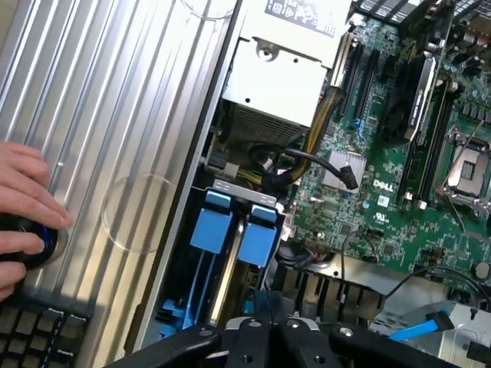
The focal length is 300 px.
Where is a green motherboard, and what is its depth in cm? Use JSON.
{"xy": [442, 233], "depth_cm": 37.0}
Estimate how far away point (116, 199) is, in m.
0.355
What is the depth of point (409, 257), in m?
0.365
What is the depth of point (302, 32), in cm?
20.3
